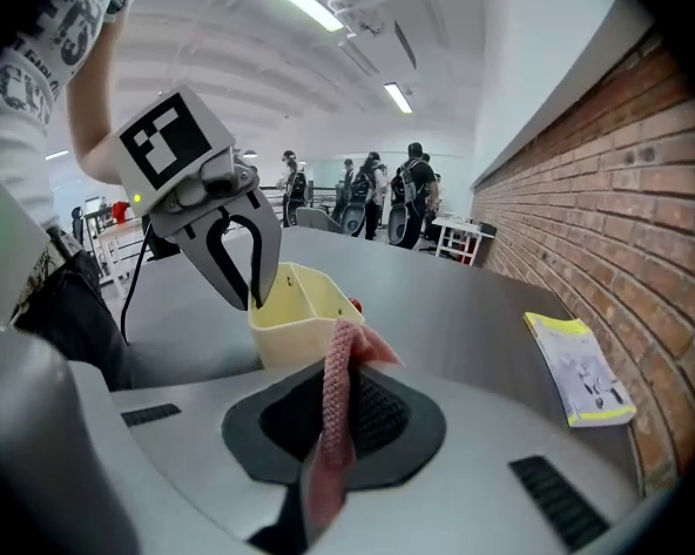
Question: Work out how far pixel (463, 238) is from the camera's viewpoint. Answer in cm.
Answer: 181.0

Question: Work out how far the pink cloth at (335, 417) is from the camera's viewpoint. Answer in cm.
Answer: 7.8

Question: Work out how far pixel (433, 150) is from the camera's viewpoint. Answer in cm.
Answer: 383.1

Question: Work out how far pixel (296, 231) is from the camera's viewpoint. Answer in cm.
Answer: 86.2

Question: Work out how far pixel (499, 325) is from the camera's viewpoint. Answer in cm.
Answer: 29.5

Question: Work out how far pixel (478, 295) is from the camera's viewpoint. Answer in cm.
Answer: 40.4

